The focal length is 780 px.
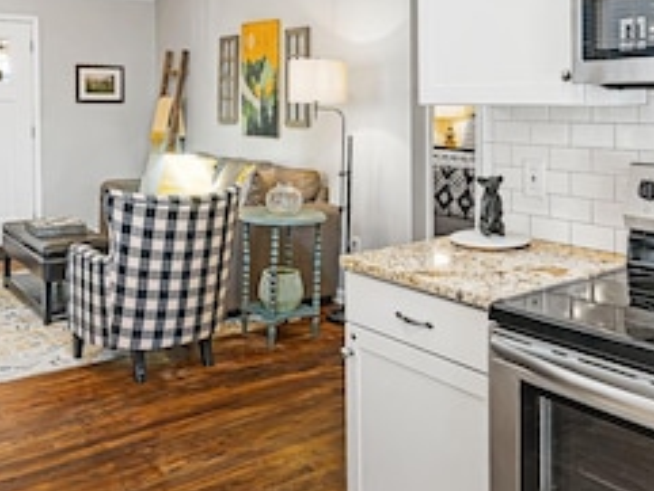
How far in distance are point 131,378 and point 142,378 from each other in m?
0.07

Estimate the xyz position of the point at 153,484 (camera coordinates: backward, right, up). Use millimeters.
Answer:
(-2899, -601, -805)

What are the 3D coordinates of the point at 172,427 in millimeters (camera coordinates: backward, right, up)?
(-3342, -624, -710)

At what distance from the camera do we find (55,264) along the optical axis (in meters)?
4.57

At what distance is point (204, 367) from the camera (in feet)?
13.2

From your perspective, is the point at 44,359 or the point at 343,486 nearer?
the point at 343,486

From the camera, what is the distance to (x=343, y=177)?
490 cm

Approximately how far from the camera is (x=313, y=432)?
326 centimetres

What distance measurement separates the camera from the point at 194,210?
3628 mm

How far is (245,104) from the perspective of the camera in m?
6.04

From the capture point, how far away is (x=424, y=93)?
2320 mm

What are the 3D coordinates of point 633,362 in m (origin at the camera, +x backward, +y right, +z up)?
(-1.45, 0.55, -0.20)

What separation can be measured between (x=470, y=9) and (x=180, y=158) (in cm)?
431

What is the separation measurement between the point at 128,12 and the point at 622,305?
664cm

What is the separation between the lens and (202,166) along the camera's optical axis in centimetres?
595

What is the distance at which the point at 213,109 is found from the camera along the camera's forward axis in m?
6.58

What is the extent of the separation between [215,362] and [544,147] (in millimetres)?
2298

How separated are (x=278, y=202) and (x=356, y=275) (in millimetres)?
2420

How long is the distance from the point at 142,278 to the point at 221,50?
3214 mm
